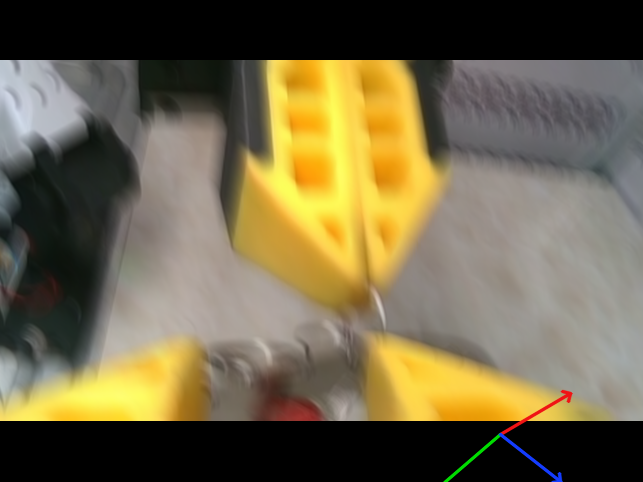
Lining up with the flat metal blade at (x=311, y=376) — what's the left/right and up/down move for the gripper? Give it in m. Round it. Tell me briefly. Slide 0.01 m to the right and 0.03 m down.
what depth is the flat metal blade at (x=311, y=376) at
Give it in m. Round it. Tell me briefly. Roughly 0.12 m.
